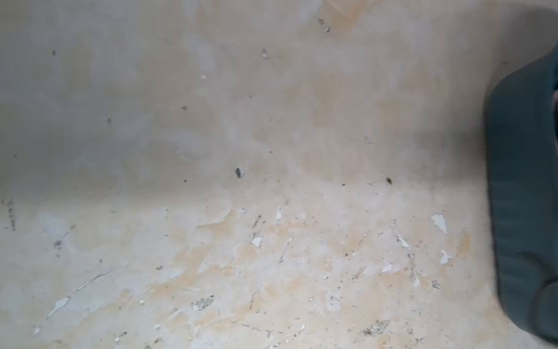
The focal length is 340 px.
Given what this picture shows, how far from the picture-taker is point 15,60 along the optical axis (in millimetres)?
206

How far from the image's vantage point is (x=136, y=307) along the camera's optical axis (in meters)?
0.205

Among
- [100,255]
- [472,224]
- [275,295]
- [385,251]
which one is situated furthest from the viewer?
[472,224]

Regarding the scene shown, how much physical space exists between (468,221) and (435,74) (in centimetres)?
12.2

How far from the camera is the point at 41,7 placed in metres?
0.213

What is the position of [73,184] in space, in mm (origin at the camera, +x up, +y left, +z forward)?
(-7, 118, 205)

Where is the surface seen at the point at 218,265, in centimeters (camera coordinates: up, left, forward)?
(-5.7, 3.9, 22.0)

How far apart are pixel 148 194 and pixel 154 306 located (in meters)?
0.065

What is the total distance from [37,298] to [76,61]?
0.424 feet

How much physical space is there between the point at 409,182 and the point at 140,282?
0.207m

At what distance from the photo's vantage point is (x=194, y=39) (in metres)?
0.234

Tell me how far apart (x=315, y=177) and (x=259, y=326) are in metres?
0.106

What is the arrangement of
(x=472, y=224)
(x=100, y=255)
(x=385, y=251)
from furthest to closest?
(x=472, y=224) → (x=385, y=251) → (x=100, y=255)

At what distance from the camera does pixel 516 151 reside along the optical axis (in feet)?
0.827

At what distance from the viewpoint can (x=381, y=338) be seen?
0.245 m

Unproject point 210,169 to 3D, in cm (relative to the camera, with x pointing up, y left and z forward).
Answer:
(0.2, 4.4, 22.6)

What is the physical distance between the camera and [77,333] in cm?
19.6

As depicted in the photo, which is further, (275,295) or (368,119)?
(368,119)

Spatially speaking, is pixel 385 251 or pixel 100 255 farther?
pixel 385 251

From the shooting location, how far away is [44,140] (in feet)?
0.671

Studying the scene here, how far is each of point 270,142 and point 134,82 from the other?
90mm

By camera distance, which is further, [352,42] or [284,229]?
[352,42]

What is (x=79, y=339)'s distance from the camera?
0.641 feet
